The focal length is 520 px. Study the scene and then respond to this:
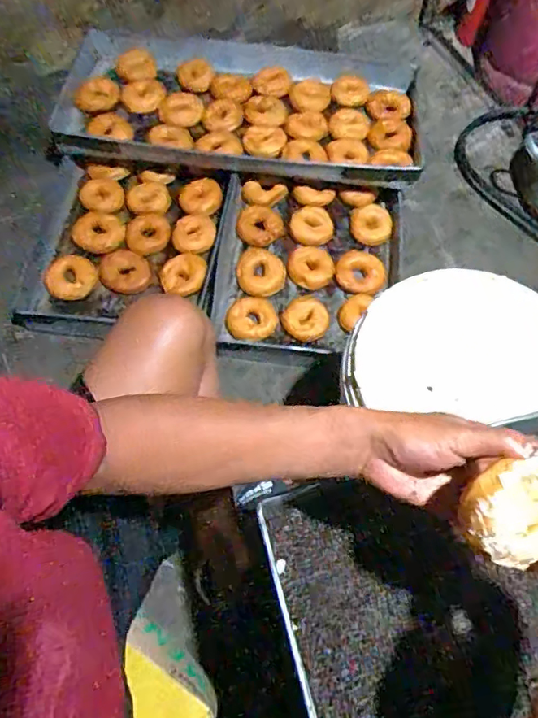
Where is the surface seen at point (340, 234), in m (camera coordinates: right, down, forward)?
(0.161, -0.282, 1.186)

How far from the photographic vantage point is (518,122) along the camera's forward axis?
1.396 meters

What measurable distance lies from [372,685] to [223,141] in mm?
1098

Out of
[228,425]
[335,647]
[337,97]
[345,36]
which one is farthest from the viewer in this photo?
[345,36]

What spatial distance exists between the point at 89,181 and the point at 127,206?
0.458 feet

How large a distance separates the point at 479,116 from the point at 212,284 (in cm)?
91.5

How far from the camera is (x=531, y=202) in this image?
1174 mm

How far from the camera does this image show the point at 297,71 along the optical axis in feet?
4.258

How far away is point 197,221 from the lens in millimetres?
1171

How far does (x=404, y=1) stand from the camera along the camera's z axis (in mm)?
1393

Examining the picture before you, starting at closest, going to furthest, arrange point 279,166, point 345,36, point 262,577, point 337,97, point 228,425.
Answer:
1. point 228,425
2. point 262,577
3. point 279,166
4. point 337,97
5. point 345,36

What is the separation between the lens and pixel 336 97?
1.287 m

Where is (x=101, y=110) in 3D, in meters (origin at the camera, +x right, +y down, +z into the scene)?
(-0.415, -0.616, 1.300)

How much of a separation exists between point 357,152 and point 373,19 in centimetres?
52.3

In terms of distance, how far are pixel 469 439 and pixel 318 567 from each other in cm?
22.8

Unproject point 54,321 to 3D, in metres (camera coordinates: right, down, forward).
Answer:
(-0.416, -0.072, 1.013)

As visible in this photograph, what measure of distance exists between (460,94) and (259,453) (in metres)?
1.380

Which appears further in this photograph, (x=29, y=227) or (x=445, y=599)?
(x=29, y=227)

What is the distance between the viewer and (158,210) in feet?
3.867

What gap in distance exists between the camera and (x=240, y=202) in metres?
1.185

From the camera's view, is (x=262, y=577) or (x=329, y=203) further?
(x=329, y=203)

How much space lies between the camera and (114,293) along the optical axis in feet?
3.655

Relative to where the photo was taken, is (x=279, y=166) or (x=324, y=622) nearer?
(x=324, y=622)
